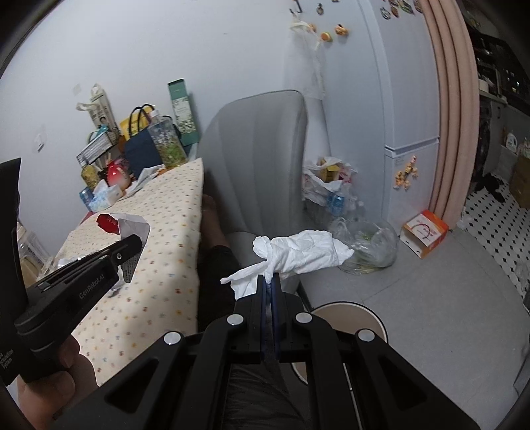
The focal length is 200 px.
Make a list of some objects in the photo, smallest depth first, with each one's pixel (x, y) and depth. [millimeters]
1. clear plastic bottle: [162, 131], 571 mm
2. gray chair: [251, 151], 578 mm
3. dark blue handbag: [140, 151], 654 mm
4. clear plastic bag: [374, 245], 826 mm
5. green box: [185, 123], 866 mm
6. orange and white box: [425, 232], 880 mm
7. clear plastic bottle: [338, 203], 972 mm
8. clear plastic bottle: [352, 199], 1040 mm
9. clear plastic bottle: [360, 212], 1059 mm

